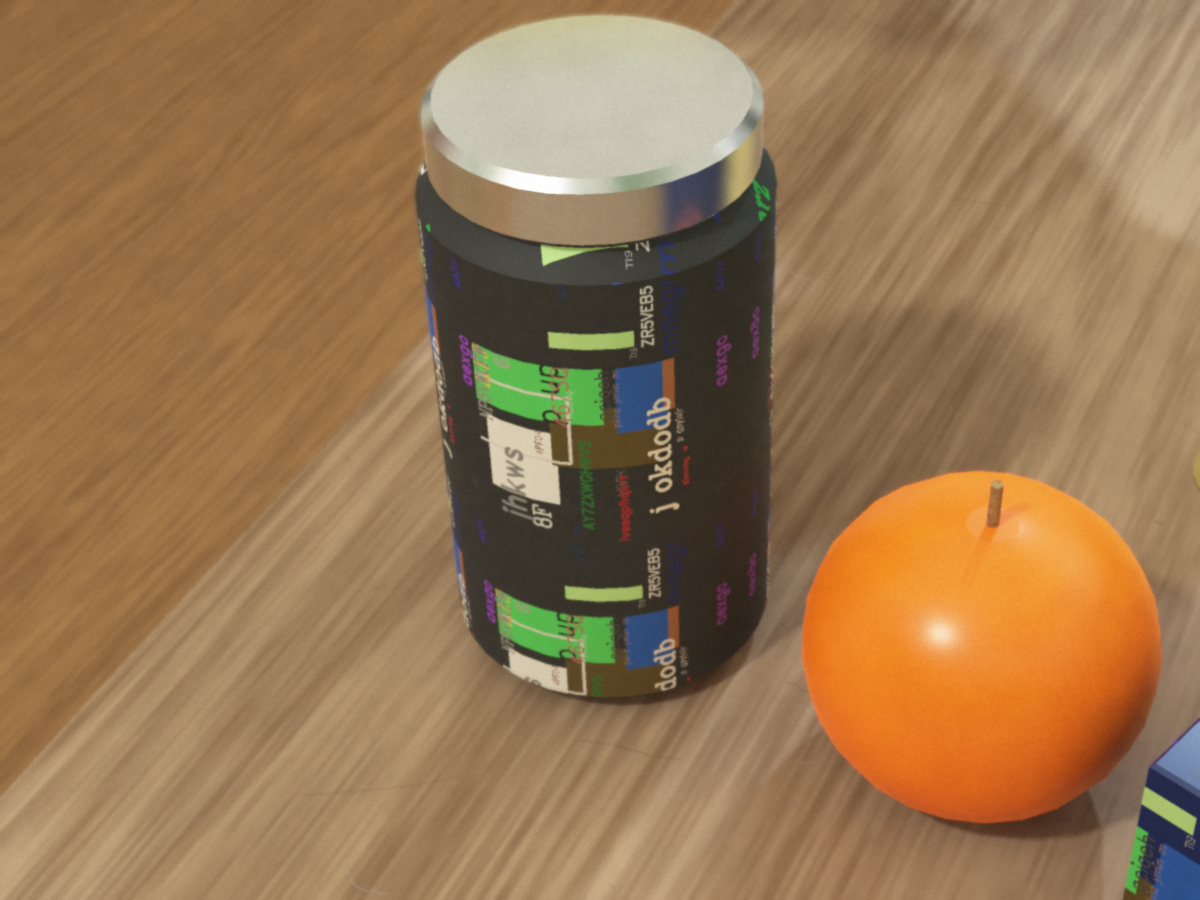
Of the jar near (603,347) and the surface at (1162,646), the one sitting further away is the surface at (1162,646).
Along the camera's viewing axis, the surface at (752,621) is 459 mm out.
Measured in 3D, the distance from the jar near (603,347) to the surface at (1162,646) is 160 mm.
